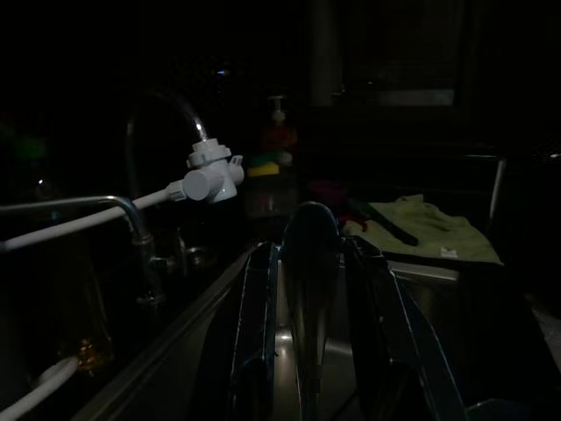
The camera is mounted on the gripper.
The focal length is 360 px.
- Please compute the straight-line distance between the point at (307,264) and the spot at (79,237). Use millimetres.
- Approx. 317 millimeters
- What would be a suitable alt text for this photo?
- A gripper reaches over a sink in a dimly lit kitchen, with a tap to the left.
- Give an estimate of the distance between the white tap fitting at (210,171) and the spot at (243,299). Use millimetres.
- Approx. 268 millimeters
- From this vantage point, how far off is the spot at (167,383) in millimetres?
- Approx. 451 millimeters
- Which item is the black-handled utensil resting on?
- It is resting on a pale green cloth.
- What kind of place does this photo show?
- A dark kitchen sink area
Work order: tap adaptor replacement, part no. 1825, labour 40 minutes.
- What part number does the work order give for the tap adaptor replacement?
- The work order gives part number 1825.
